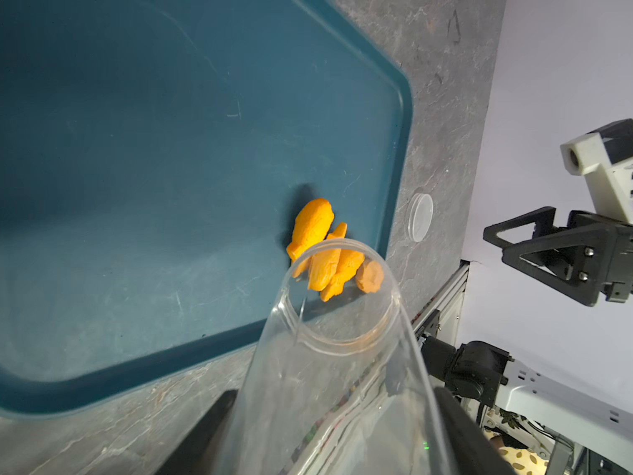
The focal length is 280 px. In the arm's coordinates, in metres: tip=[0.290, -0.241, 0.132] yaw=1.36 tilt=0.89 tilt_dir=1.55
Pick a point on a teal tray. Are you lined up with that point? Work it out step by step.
Teal tray: pixel (119, 152)
Spot straight below the gripper: (180, 301)
Offset right in the image ≈ -0.016 m
Offset up in the image ≈ 0.076 m
Image right, in the arm's axes = (cos(yaw), sin(yaw)) = (cos(1.36), sin(1.36)) = (0.209, 0.978)
Image up, in the arm's axes = (-sin(yaw), cos(yaw)) = (-0.978, 0.209)
Move = offset right × image right + offset up × image up = -0.016 × (0.209, 0.978) + 0.076 × (-0.978, 0.209) = (-0.078, 0.000) m
Goal = tip + move = (0.290, -0.241) + (-0.078, 0.000) = (0.212, -0.241) m
Distance to move = √((-0.078)² + 0.000²) = 0.078 m
Lined up (within 0.02 m)? 0.078 ≥ 0.02, so no
